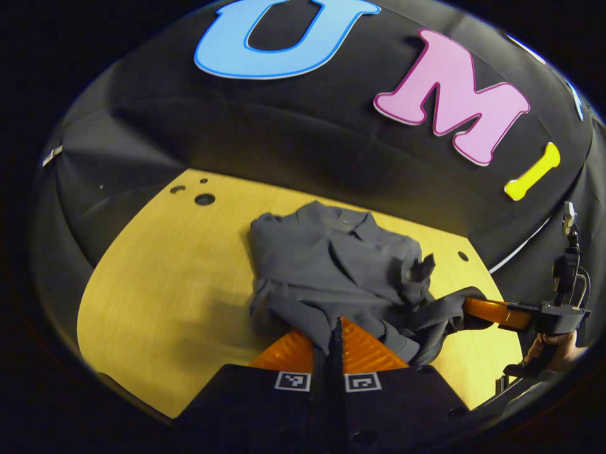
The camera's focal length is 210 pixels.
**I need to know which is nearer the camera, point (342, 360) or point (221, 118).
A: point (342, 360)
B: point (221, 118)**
A

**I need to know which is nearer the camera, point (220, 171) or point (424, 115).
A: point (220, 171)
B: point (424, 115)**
B

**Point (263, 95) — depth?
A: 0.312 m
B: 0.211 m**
A

